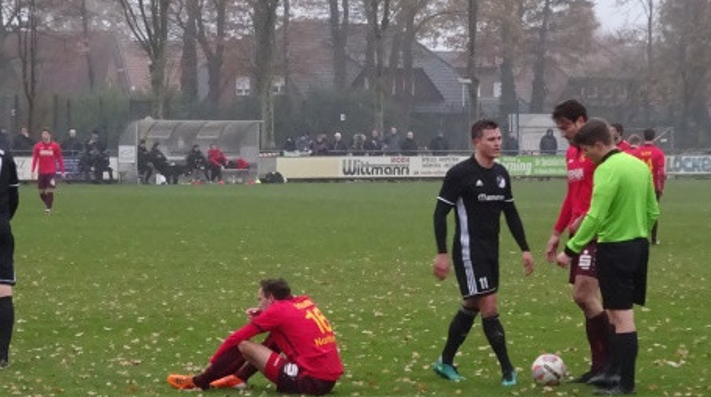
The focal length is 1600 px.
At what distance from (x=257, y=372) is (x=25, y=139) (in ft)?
156

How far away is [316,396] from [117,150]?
51715 mm

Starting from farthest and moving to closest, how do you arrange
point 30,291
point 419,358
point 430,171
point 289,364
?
point 430,171 → point 30,291 → point 419,358 → point 289,364

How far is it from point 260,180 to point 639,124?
2459cm

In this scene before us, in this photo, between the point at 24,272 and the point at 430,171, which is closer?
the point at 24,272

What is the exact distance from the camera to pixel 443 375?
12194mm

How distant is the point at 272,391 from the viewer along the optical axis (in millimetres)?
11560

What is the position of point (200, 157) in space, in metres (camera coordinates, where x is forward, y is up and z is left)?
(59.12, 1.53, 5.73)

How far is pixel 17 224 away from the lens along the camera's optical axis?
3179 cm

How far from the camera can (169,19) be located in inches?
3129

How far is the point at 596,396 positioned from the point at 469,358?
2.12m

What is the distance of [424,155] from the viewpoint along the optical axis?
64258 mm

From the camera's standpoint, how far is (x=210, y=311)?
16795mm

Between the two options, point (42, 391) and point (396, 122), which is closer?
point (42, 391)

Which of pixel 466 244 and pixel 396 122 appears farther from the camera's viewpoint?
pixel 396 122

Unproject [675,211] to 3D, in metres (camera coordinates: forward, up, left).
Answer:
(37.16, -0.31, -7.43)

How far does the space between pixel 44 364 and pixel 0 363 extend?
15.3 inches

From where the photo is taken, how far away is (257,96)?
76.7 m

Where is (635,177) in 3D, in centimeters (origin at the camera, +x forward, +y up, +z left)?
(1127, 15, -197)

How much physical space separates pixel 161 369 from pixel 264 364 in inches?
66.3

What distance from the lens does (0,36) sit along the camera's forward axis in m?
76.5

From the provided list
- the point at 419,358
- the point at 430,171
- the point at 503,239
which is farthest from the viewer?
the point at 430,171

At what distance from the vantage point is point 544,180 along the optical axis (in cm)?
6224
